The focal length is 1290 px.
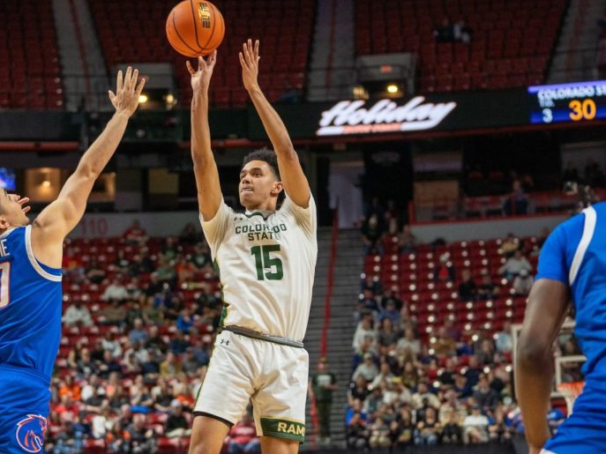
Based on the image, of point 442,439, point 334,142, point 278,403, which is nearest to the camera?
point 278,403

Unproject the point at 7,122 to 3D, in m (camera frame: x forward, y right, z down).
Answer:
(32.23, -7.44, -2.63)

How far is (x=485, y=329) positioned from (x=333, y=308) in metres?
4.75

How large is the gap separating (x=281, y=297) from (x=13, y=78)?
92.7 ft

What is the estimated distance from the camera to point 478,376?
85.5 ft

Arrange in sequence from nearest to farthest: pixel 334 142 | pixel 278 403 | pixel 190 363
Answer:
pixel 278 403, pixel 190 363, pixel 334 142

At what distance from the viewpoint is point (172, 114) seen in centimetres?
3210

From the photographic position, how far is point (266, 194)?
869 cm

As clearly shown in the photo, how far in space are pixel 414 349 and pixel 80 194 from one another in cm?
2090

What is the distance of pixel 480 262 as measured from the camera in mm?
32159

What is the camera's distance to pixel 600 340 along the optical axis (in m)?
4.93

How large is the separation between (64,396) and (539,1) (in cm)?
1883

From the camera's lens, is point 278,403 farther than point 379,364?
No

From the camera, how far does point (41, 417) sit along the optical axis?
7054 millimetres

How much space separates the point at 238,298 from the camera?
835 cm

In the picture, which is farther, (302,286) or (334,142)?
(334,142)

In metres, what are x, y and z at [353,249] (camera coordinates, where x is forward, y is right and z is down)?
(34.73, 1.34, 0.62)

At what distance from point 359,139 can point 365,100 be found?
1.15 meters

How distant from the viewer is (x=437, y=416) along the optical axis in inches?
966

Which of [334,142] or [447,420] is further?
[334,142]

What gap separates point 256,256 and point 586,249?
3719 mm

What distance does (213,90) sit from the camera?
34.4m

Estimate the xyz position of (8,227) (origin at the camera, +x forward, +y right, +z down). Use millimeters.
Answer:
(7462, -1723, -2)
